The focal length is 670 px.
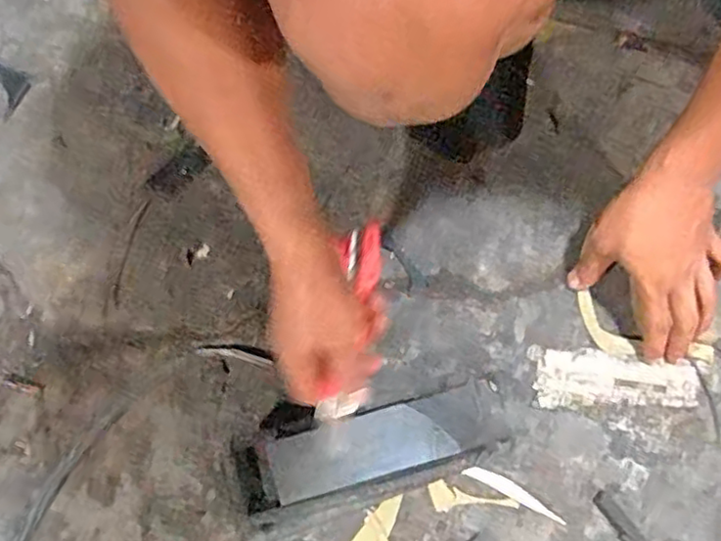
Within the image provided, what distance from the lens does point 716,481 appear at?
1.825ft

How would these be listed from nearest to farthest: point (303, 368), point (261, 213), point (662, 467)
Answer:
point (261, 213), point (303, 368), point (662, 467)

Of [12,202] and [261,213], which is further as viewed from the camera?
[12,202]

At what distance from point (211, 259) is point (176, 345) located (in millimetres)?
86

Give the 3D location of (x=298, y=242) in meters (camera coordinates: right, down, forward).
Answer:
(-0.041, -0.018, 0.449)

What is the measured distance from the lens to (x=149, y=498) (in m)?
0.602

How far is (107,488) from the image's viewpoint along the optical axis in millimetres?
605

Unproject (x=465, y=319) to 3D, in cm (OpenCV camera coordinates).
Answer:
(9.5, 4.5, 59.6)

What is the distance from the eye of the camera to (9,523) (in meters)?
0.603

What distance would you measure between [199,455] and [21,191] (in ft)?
0.982

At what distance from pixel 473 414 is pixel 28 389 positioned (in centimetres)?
40.6

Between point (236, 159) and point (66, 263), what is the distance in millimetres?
296

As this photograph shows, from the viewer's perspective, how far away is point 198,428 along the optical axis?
604 mm

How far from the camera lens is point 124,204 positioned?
0.644m

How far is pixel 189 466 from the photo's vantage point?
23.64 inches

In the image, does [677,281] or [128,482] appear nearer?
[677,281]

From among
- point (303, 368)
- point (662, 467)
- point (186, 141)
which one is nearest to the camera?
point (303, 368)

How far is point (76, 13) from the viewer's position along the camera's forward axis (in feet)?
2.201

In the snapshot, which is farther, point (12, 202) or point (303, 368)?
point (12, 202)

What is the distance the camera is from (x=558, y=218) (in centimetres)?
59.7

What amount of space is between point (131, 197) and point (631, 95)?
1.555 feet

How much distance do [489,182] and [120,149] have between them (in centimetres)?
34.8

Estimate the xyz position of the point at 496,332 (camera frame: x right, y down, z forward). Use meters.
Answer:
(0.123, 0.056, 0.591)
